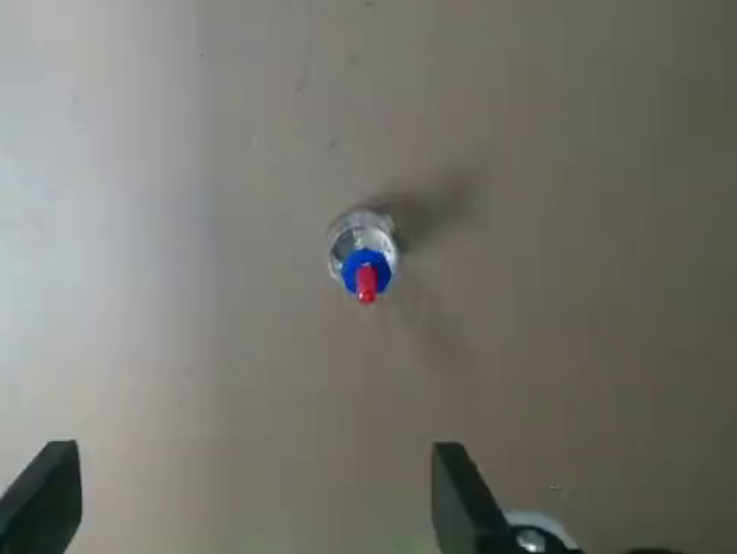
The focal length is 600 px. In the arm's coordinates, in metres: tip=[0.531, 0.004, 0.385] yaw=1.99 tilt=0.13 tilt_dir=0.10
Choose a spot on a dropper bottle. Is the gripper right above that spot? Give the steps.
Dropper bottle: pixel (363, 258)
Where the gripper would land: (302, 200)
Gap right in the picture ≈ 0.046 m
Gap up in the picture ≈ -0.025 m
Picture right, in the arm's axes = (cos(yaw), sin(yaw)) = (cos(1.99), sin(1.99)) = (-0.407, 0.913)
Picture up, in the arm's axes = (-sin(yaw), cos(yaw)) = (-0.913, -0.407)
Move = gap right × picture right + gap up × picture up = 0.046 × (-0.407, 0.913) + (-0.025) × (-0.913, -0.407) = (0.004, 0.052) m
Goal = tip + move = (0.531, 0.004) + (0.004, 0.052) = (0.535, 0.056) m
Length of the move = √(0.004² + 0.052²) = 0.052 m
Lined up (within 0.02 m)? 0.052 ≥ 0.02, so no
